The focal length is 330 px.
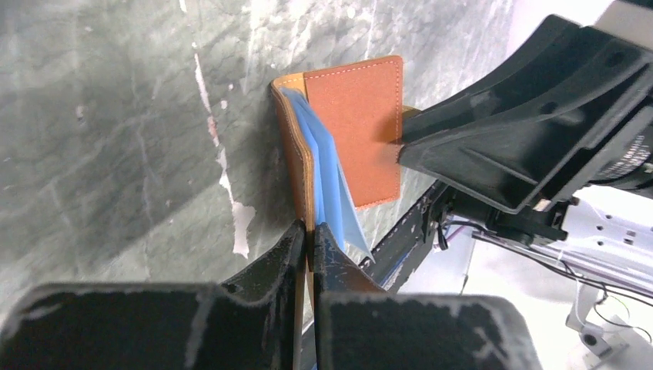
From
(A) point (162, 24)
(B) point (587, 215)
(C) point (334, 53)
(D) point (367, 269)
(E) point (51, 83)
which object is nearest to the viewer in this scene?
(E) point (51, 83)

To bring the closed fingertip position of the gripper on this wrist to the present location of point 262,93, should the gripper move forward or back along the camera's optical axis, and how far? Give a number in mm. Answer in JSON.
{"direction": "forward", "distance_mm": 25}

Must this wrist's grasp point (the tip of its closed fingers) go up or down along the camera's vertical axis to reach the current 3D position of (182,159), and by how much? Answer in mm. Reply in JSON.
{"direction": "up", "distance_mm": 30}

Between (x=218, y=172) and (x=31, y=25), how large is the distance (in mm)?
87

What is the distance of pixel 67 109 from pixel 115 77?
1.9cm

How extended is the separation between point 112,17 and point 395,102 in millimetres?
144

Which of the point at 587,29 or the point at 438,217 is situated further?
the point at 438,217

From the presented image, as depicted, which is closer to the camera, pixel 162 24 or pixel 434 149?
pixel 162 24

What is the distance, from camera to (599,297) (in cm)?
74.2

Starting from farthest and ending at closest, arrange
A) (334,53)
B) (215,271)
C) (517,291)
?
1. (517,291)
2. (334,53)
3. (215,271)

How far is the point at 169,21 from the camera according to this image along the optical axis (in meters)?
0.128

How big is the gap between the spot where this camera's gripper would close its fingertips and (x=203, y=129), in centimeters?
6.7

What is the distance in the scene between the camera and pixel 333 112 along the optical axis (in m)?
0.192

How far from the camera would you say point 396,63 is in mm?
187

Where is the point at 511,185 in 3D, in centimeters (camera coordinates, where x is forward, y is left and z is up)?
(20.3, -11.4, 0.1)

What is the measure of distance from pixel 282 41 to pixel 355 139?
0.070 m

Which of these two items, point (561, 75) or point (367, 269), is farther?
point (367, 269)

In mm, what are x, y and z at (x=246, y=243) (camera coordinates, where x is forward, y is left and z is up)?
(198, 47, -34)

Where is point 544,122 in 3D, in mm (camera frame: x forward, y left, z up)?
(179, -119, 35)

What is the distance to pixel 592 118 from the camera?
0.167m

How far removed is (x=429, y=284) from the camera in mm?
605

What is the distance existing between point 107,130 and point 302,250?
84mm

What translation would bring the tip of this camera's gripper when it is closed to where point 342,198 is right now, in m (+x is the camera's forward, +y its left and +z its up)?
(0.009, -0.014, 0.012)

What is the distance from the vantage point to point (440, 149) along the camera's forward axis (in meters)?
0.193

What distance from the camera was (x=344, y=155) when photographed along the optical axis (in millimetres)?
207

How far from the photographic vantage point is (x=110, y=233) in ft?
0.436

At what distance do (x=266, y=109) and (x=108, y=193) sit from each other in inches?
3.37
